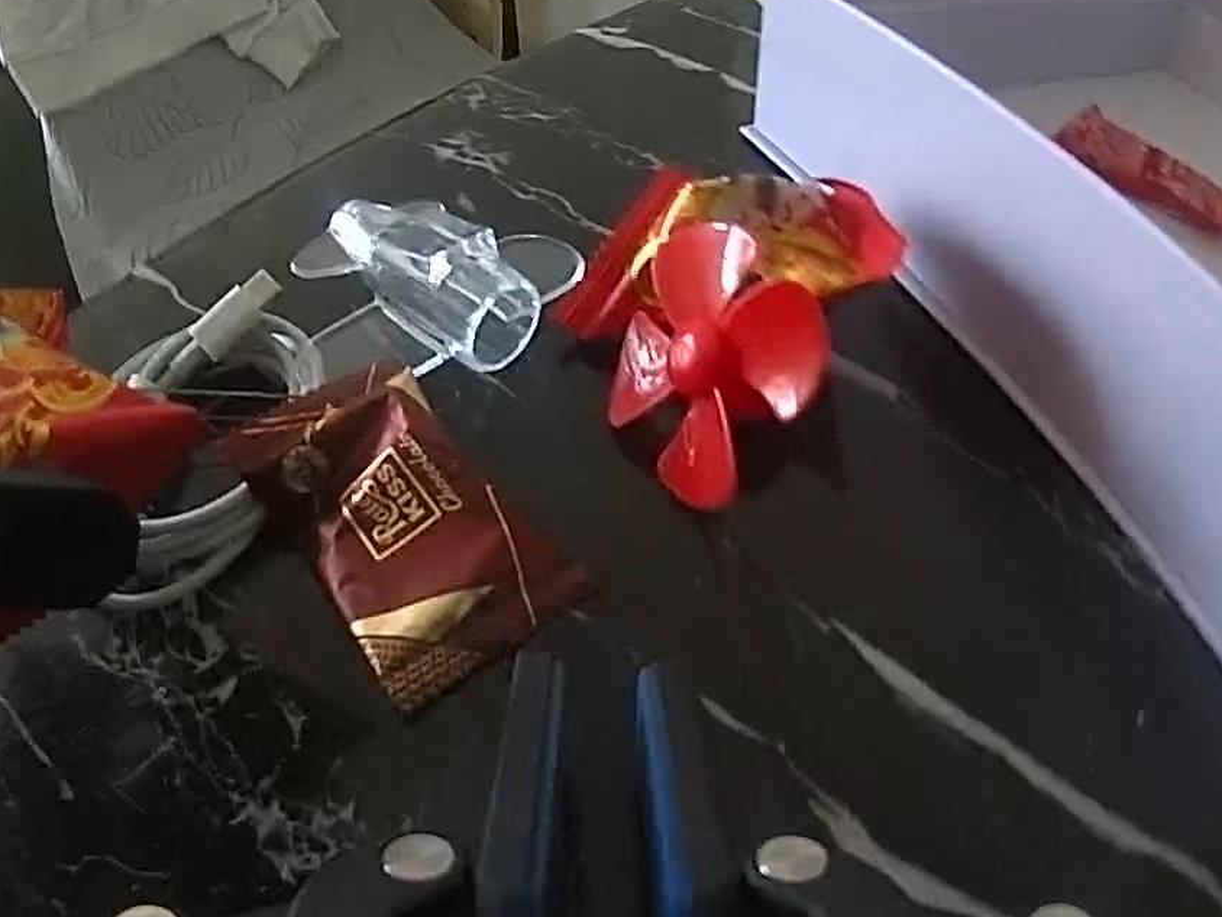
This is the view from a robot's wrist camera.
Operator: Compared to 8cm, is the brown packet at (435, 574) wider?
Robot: no
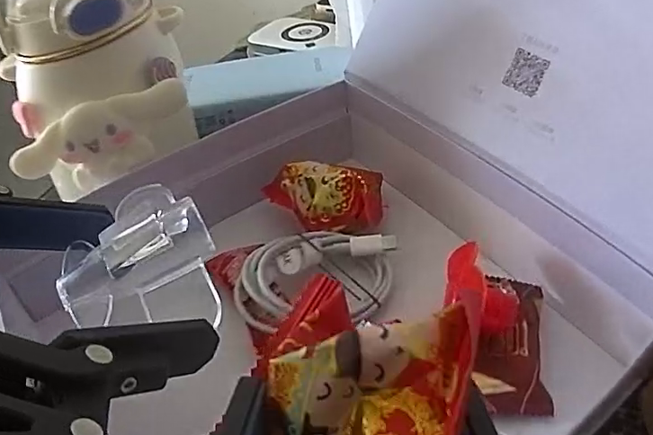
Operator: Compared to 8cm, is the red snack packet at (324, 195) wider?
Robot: no
